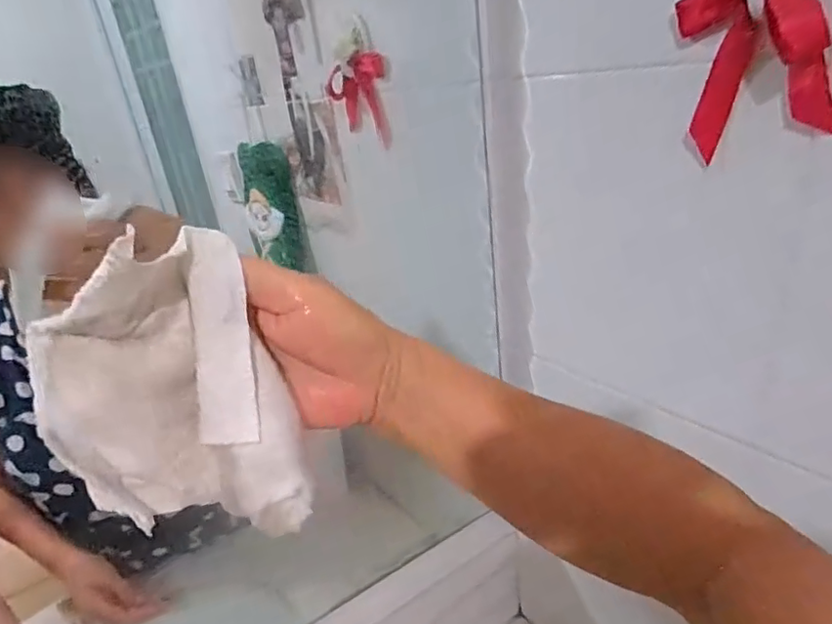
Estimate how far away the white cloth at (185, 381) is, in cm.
27.9
